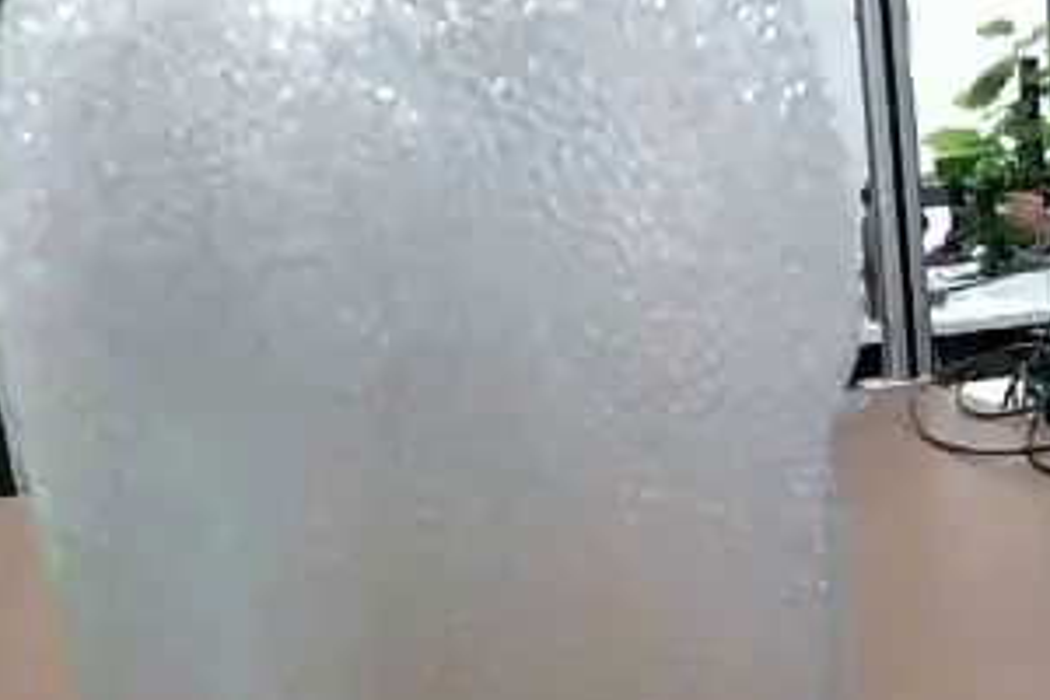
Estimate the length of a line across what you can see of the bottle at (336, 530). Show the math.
Real size ≈ 7.3 cm
Edge pixels: (46, 543), (837, 509)
Size in pixels = √((837 − 46)² + (543 − 509)²) = 792 px
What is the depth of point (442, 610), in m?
0.114
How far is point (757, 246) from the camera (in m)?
0.116
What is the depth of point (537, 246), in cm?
10.8
